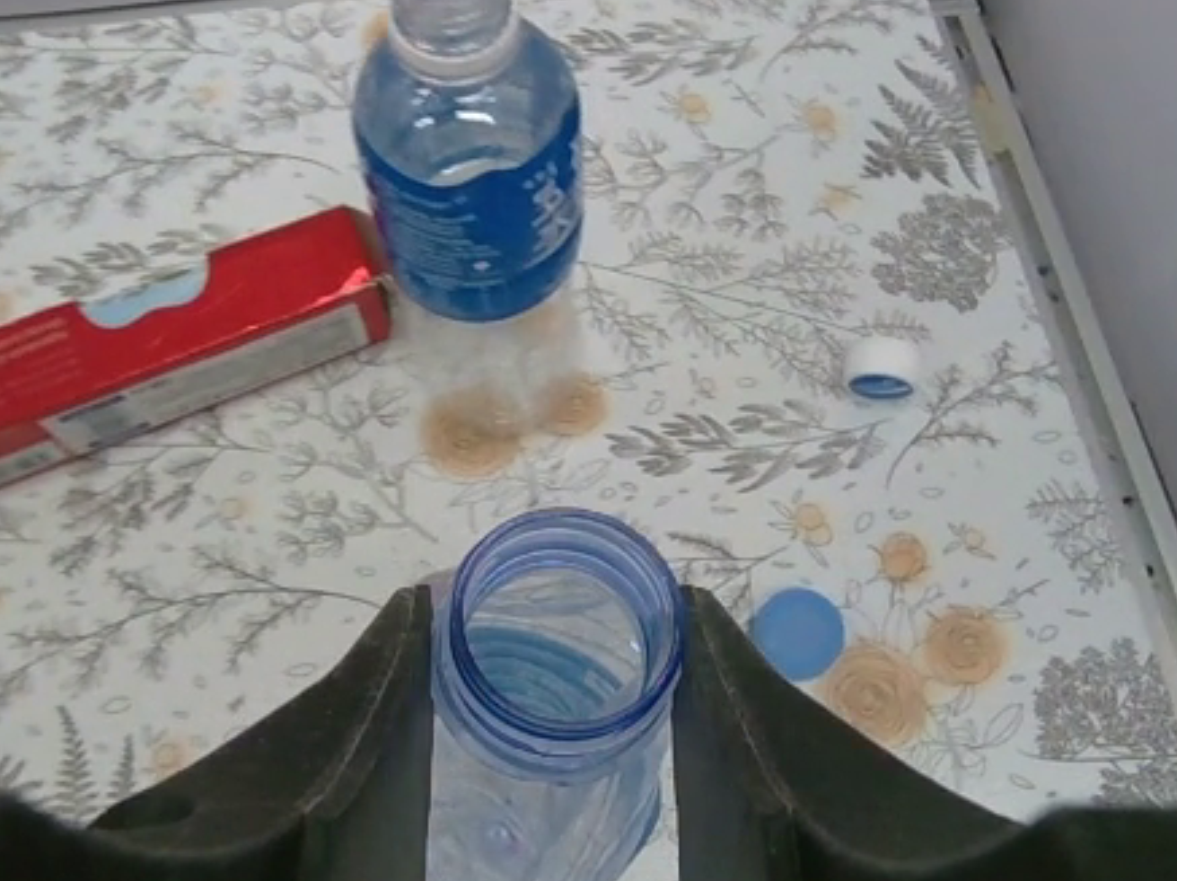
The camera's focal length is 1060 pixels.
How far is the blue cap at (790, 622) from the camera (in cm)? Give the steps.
Physical size ≈ 3.2 cm
Opposite edges: (768, 600), (831, 662)
Apparent size = √((831 − 768)² + (662 − 600)²) = 88 px
Depth = focal length × physical size / apparent size = 1060 × 3.2 / 88 = 38.5 cm
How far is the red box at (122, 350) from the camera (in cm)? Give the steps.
Physical size ≈ 5.1 cm
Opposite edges: (105, 300), (150, 427)
Apparent size = √((150 − 105)² + (427 − 300)²) = 135 px
Depth = focal length × physical size / apparent size = 1060 × 5.1 / 135 = 40.0 cm
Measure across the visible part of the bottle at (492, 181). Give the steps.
Physical size ≈ 5.6 cm
Opposite edges: (366, 185), (576, 179)
Apparent size = √((576 − 366)² + (185 − 179)²) = 210 px
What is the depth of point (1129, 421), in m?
0.445
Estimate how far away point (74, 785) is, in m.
0.368
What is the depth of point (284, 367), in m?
0.413
